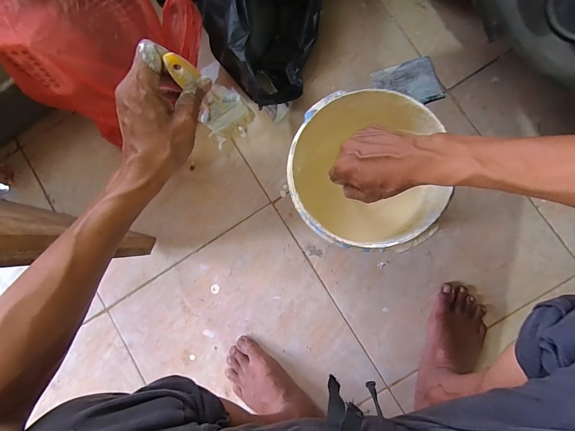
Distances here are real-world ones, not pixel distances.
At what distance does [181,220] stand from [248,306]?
0.21m

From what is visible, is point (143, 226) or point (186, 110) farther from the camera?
point (143, 226)

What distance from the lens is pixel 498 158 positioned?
0.27 m

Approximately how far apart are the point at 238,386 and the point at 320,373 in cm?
15.3

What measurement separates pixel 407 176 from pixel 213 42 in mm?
470

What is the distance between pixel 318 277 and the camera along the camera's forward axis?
1.888 feet

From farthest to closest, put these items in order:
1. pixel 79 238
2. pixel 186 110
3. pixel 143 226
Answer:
1. pixel 143 226
2. pixel 186 110
3. pixel 79 238

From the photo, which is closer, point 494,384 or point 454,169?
point 454,169

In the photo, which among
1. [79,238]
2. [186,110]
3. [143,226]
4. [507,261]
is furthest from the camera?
[143,226]

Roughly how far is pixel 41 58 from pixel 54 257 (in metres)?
0.27

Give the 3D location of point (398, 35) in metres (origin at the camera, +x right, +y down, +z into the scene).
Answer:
(0.217, -0.351, 0.591)

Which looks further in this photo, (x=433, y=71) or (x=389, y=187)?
(x=433, y=71)

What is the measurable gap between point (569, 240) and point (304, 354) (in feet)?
1.68

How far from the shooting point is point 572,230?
1.736 ft

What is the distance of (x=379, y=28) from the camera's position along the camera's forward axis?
59.5cm

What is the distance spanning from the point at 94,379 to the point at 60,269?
1.566 feet

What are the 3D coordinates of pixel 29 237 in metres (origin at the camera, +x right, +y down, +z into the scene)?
(-0.282, 0.024, 0.331)

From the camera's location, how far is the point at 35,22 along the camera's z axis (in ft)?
1.16

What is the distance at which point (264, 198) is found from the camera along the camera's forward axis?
23.65 inches

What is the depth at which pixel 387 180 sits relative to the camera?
331 millimetres

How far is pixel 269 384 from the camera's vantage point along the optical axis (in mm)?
519

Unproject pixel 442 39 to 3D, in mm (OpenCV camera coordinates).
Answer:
(299, -340, 586)

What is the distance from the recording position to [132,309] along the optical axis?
60.2 centimetres
